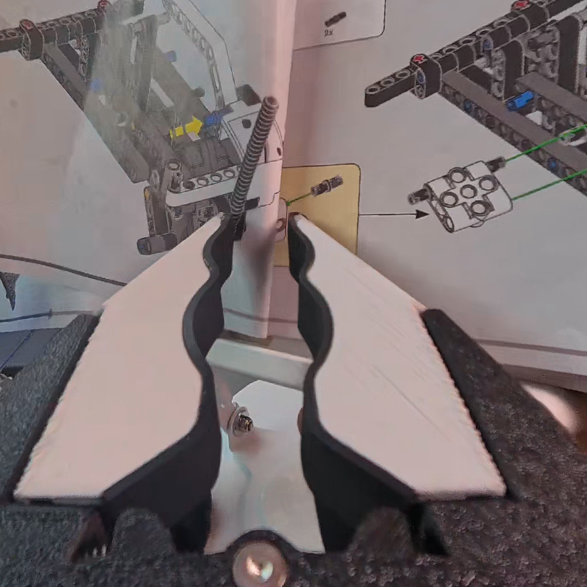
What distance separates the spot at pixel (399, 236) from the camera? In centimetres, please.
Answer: 14.6 cm.
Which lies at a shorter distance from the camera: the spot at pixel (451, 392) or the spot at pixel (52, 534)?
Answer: The spot at pixel (52, 534).
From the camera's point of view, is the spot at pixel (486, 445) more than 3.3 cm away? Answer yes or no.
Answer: Yes.
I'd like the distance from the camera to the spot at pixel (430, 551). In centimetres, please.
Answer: 6.5 cm.
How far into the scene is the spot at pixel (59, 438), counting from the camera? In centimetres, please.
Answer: 6.9 cm.
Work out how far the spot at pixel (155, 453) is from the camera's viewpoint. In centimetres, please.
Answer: 6.8 cm.
